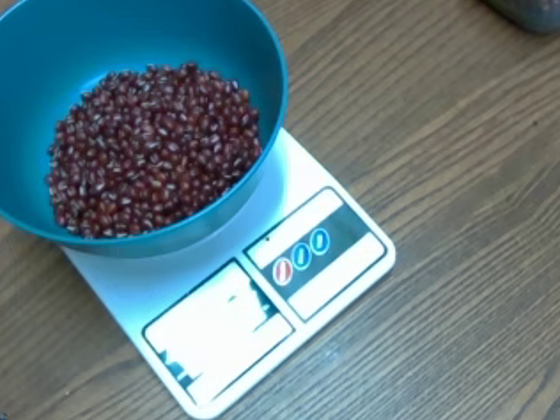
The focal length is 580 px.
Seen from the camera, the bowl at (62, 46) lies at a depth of 13.5 inches.
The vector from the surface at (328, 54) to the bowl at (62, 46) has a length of 7.2 inches.
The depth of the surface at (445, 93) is 16.0 inches.
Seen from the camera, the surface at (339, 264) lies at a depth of 13.2 inches.
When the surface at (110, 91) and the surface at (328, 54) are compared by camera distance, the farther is the surface at (328, 54).
